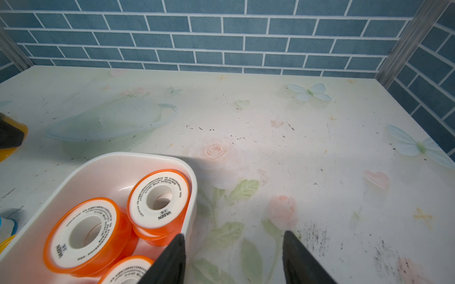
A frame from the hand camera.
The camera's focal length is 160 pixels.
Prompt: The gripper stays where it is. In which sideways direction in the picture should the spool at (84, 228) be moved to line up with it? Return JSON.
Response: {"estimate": "right"}

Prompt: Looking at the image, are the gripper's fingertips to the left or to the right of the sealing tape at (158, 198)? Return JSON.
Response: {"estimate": "right"}

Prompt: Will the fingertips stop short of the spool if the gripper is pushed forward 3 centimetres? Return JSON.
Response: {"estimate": true}

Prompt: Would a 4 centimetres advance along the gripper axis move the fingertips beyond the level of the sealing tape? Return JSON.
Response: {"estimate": false}

